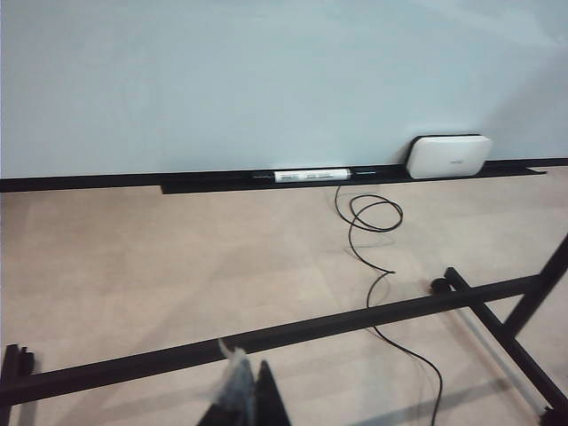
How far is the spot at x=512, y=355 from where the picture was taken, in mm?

~1111 mm

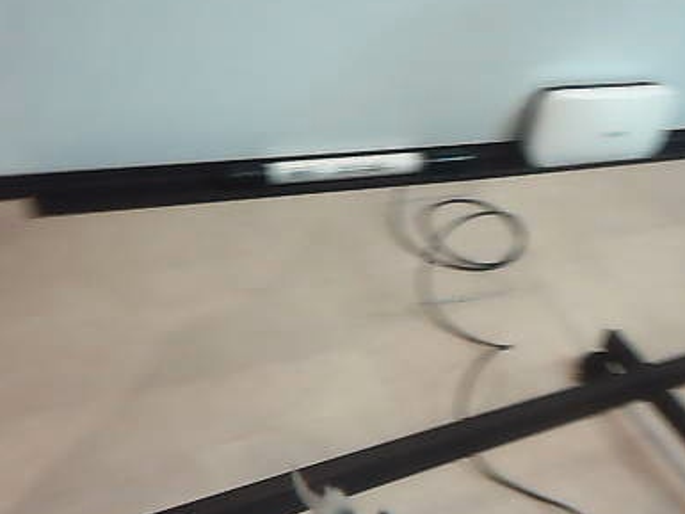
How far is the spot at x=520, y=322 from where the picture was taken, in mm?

~1513 mm

